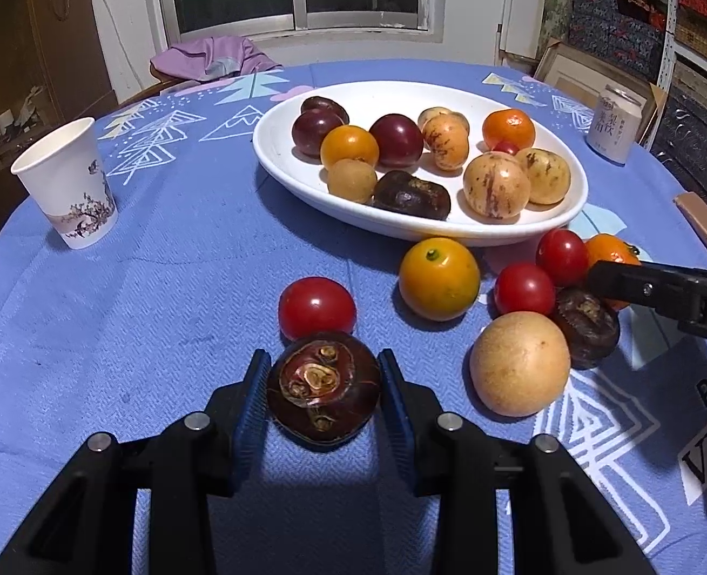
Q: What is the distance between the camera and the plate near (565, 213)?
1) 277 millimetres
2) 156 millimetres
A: 2) 156 millimetres
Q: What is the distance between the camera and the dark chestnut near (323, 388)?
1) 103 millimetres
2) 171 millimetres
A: 1) 103 millimetres
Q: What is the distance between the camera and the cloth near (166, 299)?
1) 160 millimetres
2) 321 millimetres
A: 1) 160 millimetres
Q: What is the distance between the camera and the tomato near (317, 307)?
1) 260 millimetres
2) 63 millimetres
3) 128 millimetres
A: 3) 128 millimetres
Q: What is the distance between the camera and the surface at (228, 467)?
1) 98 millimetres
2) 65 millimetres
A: 2) 65 millimetres
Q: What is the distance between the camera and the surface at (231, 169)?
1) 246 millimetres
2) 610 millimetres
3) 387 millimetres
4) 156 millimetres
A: 1) 246 millimetres
